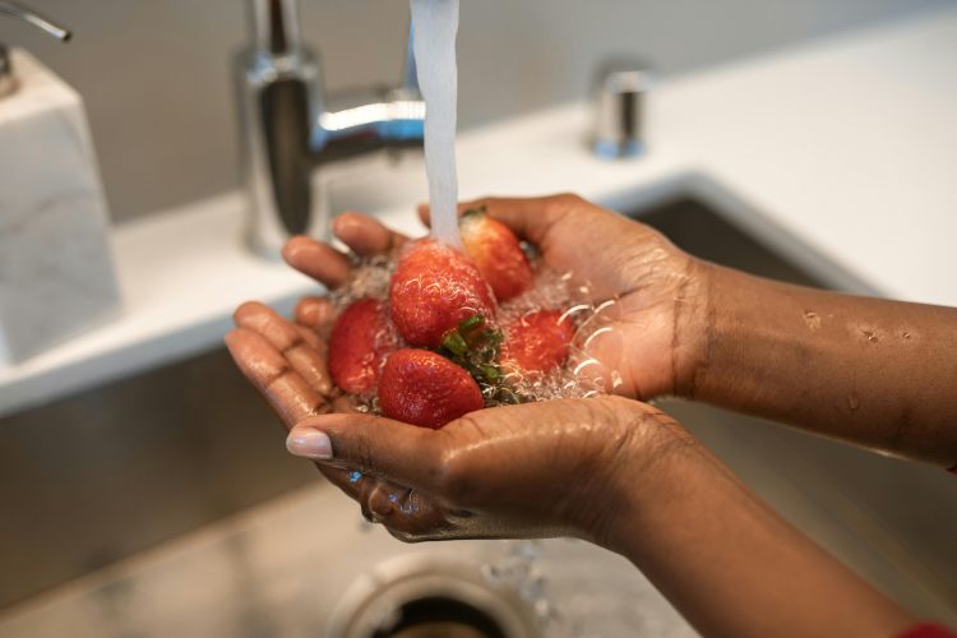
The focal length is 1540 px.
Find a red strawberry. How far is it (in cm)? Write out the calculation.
Location: (435, 292)
Edge pixels: (393, 320), (475, 267)
Apparent size = sqrt((475 - 393)^2 + (320 - 267)^2) = 98 px
Actual size: about 3.4 cm
Depth = focal length * actual size / apparent size = 1540 * 3.4 / 98 = 53.4 cm
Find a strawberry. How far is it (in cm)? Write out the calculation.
Location: (426, 389)
Edge pixels: (379, 380), (484, 401)
Apparent size = sqrt((484 - 379)^2 + (401 - 380)^2) = 107 px
Actual size: about 3.5 cm
Depth = focal length * actual size / apparent size = 1540 * 3.5 / 107 = 50.4 cm
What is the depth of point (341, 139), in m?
0.634
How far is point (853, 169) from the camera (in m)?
0.713
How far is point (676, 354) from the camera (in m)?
0.557
